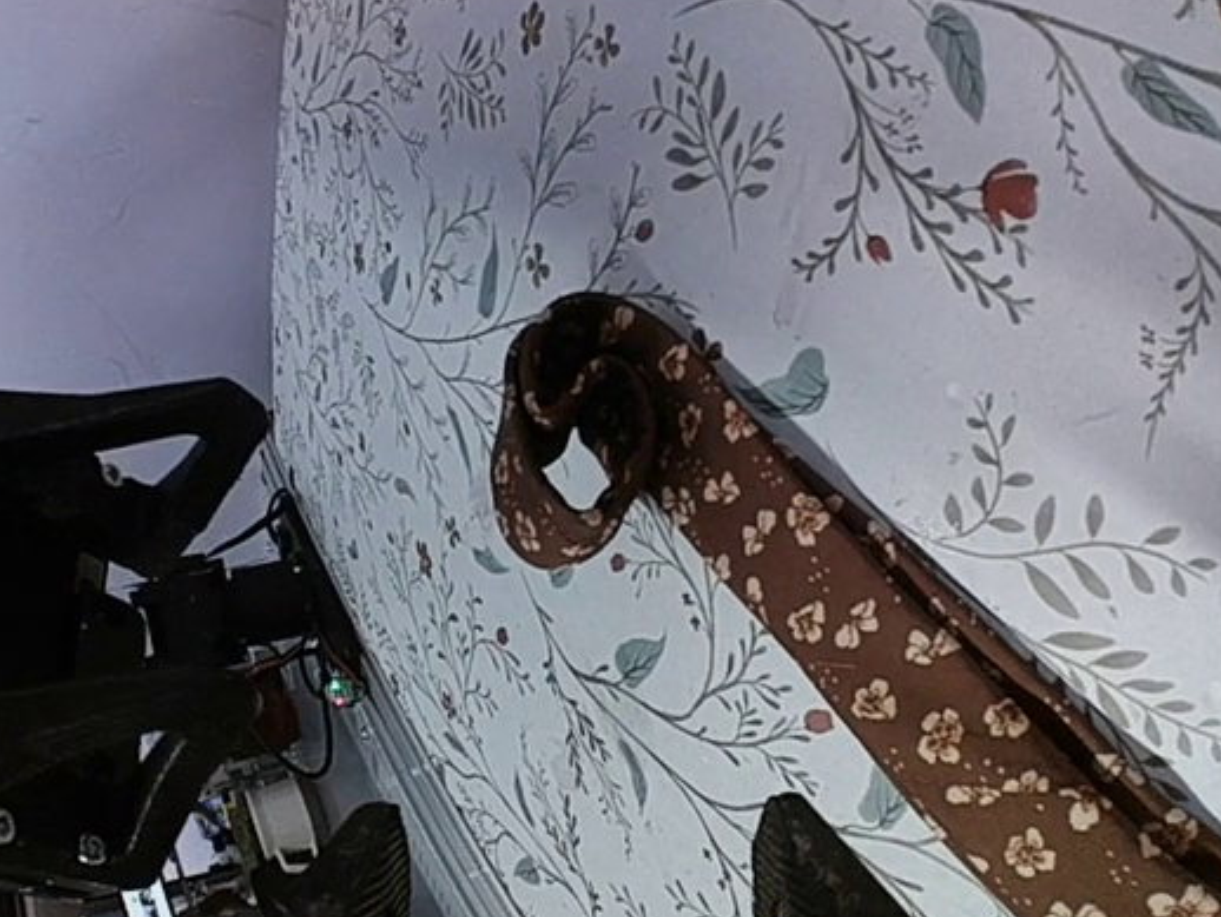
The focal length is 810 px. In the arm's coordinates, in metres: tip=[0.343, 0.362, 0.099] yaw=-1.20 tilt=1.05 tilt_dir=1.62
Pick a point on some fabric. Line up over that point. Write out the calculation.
Fabric: pixel (1139, 896)
Spot straight below the gripper: (946, 656)
Offset right in the picture ~ 0.050 m
Offset up in the picture ~ -0.031 m
Picture right, in the arm's axes = (cos(yaw), sin(yaw)) = (cos(-1.20), sin(-1.20)) = (0.362, -0.932)
Picture up, in the arm's axes = (-sin(yaw), cos(yaw)) = (0.932, 0.362)
Move = offset right * picture right + offset up * picture up = 0.050 * (0.362, -0.932) + (-0.031) * (0.932, 0.362) = (-0.011, -0.058) m
Target = tip + move = (0.343, 0.362) + (-0.011, -0.058) = (0.332, 0.304) m
Distance to move = sqrt((-0.011)**2 + (-0.058)**2) = 0.059 m
Lined up to begin with (within 0.02 m)? 0.059 >= 0.02, so no
